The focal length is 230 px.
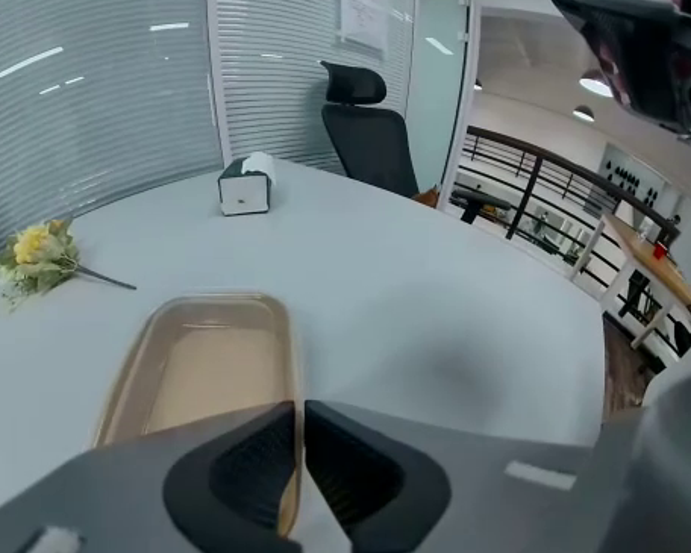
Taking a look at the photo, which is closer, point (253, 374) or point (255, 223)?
point (253, 374)

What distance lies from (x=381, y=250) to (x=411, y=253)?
4.4 centimetres

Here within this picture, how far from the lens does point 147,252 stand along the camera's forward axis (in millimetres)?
279

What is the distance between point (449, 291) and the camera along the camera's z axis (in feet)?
0.89

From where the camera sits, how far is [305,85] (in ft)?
2.42

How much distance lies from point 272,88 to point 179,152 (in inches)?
15.51

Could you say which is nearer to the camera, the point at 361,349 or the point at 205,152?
the point at 361,349

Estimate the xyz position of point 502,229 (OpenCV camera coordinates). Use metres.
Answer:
(1.614, -0.487, 2.185)

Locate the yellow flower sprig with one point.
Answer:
[38,249]

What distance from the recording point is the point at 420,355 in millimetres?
198

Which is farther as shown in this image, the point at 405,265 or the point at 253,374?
the point at 405,265

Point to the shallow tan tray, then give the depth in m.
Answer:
(200, 364), 0.152 m

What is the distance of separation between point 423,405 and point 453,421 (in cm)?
2.7

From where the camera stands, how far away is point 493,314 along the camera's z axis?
0.820ft

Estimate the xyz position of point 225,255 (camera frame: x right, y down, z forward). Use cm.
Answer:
(-16.6, -3.2, 28.7)

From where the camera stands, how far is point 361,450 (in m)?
0.07

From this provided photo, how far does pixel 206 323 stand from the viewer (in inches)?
6.82

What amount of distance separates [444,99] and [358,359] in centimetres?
212.6

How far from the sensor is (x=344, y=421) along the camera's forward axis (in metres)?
0.08
